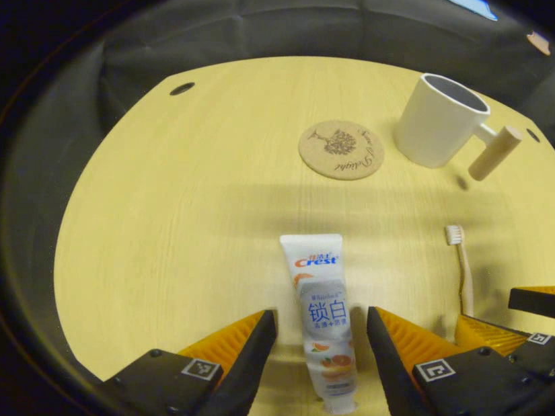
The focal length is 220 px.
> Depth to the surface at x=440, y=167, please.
21.3 centimeters
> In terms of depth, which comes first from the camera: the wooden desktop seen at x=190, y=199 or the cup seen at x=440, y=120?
The cup
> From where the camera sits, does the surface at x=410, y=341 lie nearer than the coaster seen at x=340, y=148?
Yes
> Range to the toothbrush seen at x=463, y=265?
15.4 centimeters
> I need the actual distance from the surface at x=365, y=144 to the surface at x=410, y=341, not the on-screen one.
23.1 centimeters
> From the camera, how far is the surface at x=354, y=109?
26.5 centimeters
